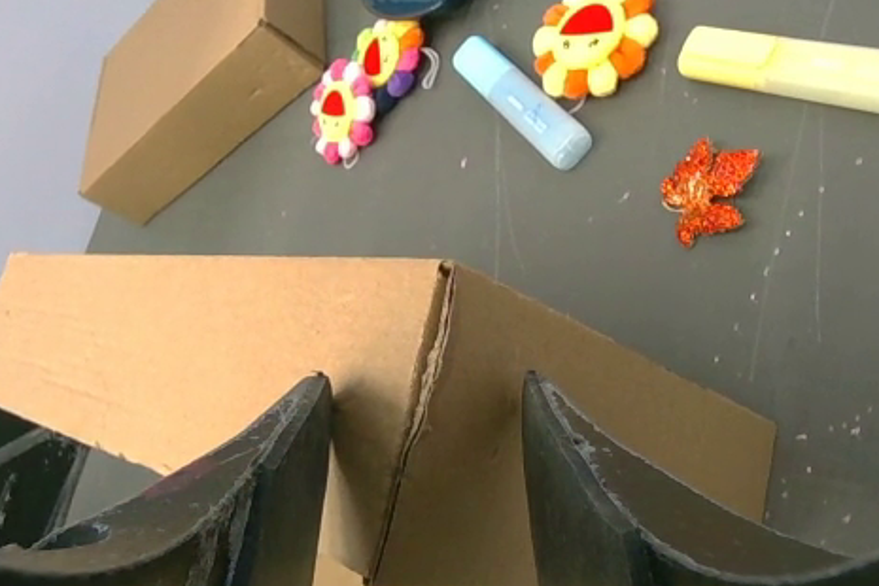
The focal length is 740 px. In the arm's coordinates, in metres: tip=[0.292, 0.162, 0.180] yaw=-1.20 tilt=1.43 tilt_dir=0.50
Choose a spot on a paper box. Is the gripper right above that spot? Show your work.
Paper box: pixel (148, 360)
Going straight down, the gripper lands at: (429, 392)
Gap right in the image ≈ -0.091 m
Gap up in the image ≈ 0.027 m
Image right, in the arm's axes = (cos(yaw), sin(yaw)) = (cos(-1.20), sin(-1.20)) = (0.362, -0.932)
Image up, in the arm's axes = (-sin(yaw), cos(yaw)) = (0.932, 0.362)
Move = gap right × image right + gap up × image up = -0.091 × (0.362, -0.932) + 0.027 × (0.932, 0.362) = (-0.008, 0.095) m
Target = tip + move = (0.292, 0.162) + (-0.008, 0.095) = (0.284, 0.257) m
Length of the move = √((-0.008)² + 0.095²) = 0.095 m
Lined up (within 0.02 m)? 0.095 ≥ 0.02, so no
